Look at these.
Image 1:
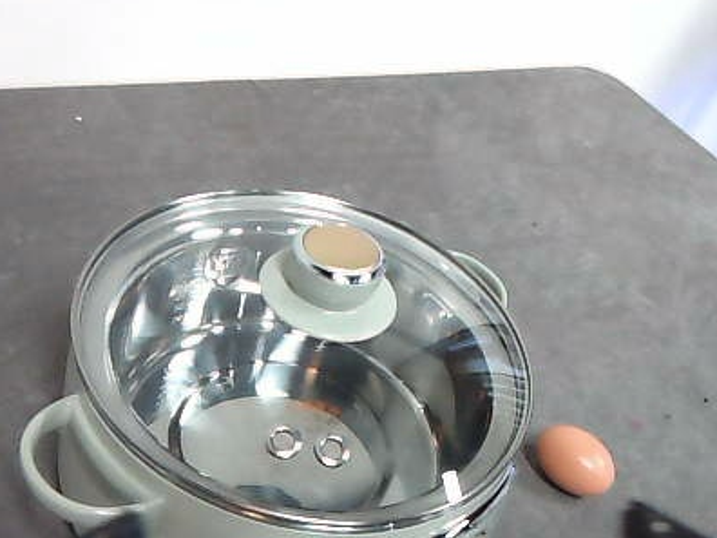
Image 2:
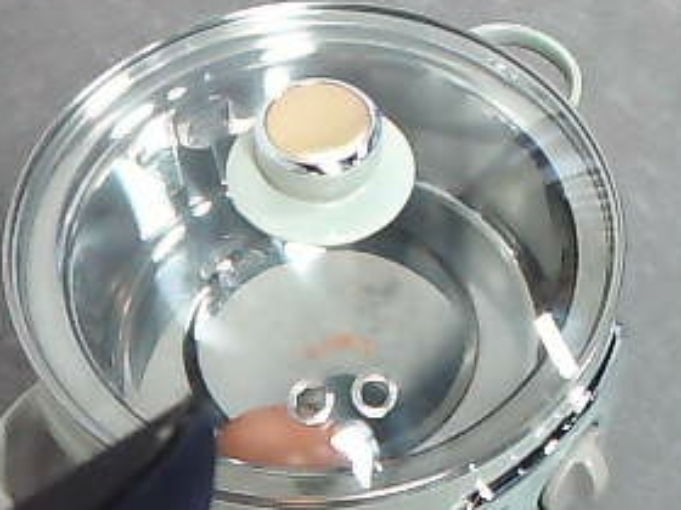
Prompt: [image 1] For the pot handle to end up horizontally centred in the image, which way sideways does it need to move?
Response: Right

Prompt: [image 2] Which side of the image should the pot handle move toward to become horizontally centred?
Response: Left

